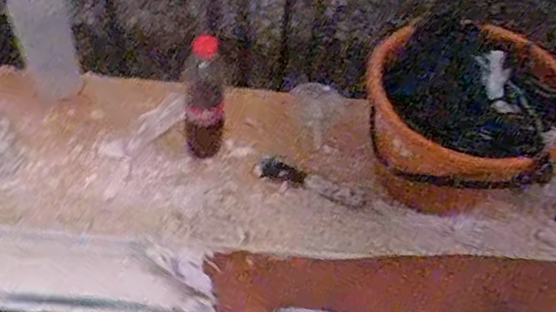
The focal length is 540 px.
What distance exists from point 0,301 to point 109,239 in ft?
0.486

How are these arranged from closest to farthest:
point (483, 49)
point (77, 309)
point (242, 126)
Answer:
point (77, 309) < point (483, 49) < point (242, 126)

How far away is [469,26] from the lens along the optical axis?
2.604 feet

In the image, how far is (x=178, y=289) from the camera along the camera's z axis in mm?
661

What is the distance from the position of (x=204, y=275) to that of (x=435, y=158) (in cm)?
33.4

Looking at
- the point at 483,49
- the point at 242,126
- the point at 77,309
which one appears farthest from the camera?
the point at 242,126

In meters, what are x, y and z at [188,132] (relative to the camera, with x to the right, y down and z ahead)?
(-0.146, -0.038, 0.874)

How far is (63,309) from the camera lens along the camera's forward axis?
0.653 metres

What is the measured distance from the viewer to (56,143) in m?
0.876

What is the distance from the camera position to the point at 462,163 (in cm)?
72.1

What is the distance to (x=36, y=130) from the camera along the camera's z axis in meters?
0.879

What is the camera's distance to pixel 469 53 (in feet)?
2.726

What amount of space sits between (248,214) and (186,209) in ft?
0.313

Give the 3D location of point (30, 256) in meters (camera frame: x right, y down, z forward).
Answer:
(-0.327, 0.134, 0.698)

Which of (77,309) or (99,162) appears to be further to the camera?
(99,162)

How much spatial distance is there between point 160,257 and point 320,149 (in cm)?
35.0

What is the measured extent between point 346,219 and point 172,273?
296 millimetres

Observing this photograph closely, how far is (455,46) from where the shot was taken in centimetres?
83.7

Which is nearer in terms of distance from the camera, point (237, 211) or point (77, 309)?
point (77, 309)

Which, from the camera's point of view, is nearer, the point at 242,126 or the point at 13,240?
the point at 13,240

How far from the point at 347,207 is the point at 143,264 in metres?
0.331

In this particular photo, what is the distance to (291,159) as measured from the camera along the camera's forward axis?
89.4cm

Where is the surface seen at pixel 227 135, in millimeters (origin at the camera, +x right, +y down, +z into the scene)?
(-84, -35, 893)
